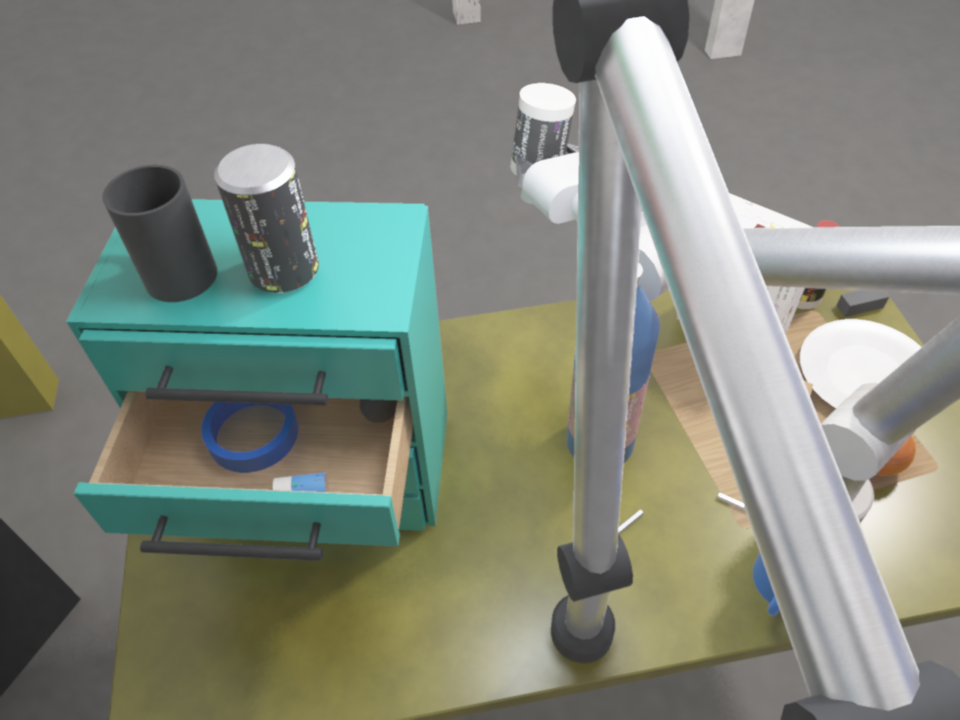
1. the can, width
approx. 6.3 cm
2. I'd like to know the width of the mug at pixel (161, 232).
approx. 6.5 cm
3. How much does the mug at pixel (161, 232) measure along its longest side?
approx. 12.2 cm
